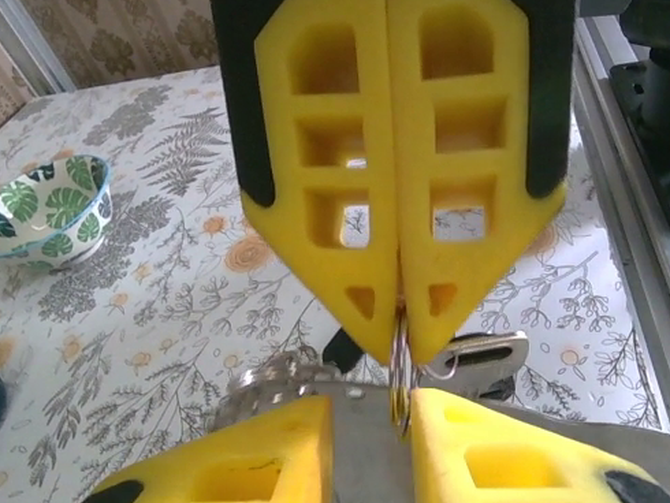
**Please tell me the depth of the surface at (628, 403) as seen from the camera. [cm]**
25.9 centimetres, roughly.

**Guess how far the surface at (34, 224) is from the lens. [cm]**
Approximately 48.5 centimetres.

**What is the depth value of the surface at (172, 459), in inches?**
It's 2.8 inches away.

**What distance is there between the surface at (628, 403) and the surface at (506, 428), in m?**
Close to 0.226 metres.

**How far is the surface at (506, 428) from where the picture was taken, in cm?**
Roughly 7.4 centimetres from the viewpoint.

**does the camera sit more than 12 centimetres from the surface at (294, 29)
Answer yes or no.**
No

